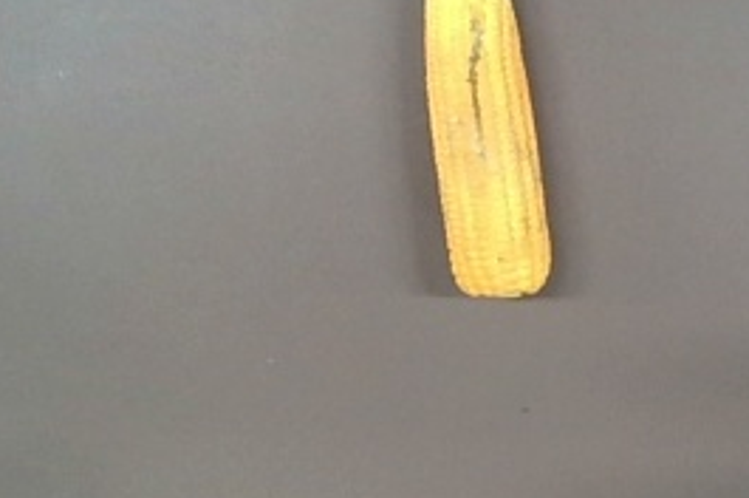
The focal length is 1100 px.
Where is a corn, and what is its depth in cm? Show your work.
Location: (479, 94)
Opposite edges: (434, 137), (532, 124)
Size in the image = sqrt((532 - 434)^2 + (137 - 124)^2) = 99 px
Real size ≈ 4.5 cm
Distance from the camera = focal length * real size / size in the image = 1100 * 4.5 / 99 = 50.0 cm
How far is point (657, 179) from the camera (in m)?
0.546
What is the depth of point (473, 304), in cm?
55.7
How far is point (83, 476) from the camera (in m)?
0.572
